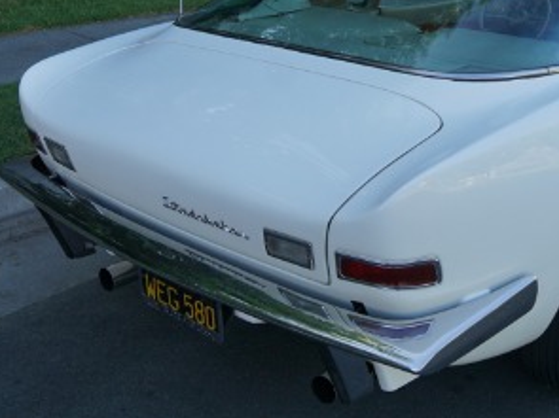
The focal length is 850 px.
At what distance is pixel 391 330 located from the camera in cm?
216

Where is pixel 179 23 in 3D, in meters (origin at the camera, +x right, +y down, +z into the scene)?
(-0.40, -0.75, 3.45)

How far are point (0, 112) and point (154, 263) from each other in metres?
3.10

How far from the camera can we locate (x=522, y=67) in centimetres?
270

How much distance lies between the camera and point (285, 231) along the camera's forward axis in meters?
2.19

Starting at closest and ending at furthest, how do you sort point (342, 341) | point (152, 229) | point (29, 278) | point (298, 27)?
point (342, 341) → point (152, 229) → point (298, 27) → point (29, 278)

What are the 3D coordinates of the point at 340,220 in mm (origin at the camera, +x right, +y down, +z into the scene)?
(149, 28, 2079)

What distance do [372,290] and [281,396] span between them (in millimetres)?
971

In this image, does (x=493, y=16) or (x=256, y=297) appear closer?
(x=256, y=297)

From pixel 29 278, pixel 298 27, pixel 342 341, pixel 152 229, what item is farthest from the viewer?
pixel 29 278

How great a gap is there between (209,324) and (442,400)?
3.06ft

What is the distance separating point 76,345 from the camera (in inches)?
129

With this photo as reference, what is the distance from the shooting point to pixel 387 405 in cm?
294

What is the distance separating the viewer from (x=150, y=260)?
2.56 meters

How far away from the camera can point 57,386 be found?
9.97 ft

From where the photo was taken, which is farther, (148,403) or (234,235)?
(148,403)

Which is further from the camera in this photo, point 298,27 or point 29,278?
point 29,278

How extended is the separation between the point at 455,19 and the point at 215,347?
1.50m

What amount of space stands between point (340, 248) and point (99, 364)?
139 cm

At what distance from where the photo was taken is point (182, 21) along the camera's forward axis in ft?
11.4

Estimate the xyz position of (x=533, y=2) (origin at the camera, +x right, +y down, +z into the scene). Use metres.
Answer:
(0.92, -0.75, 2.98)

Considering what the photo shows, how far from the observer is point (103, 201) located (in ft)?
9.19

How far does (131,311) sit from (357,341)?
1.60 metres
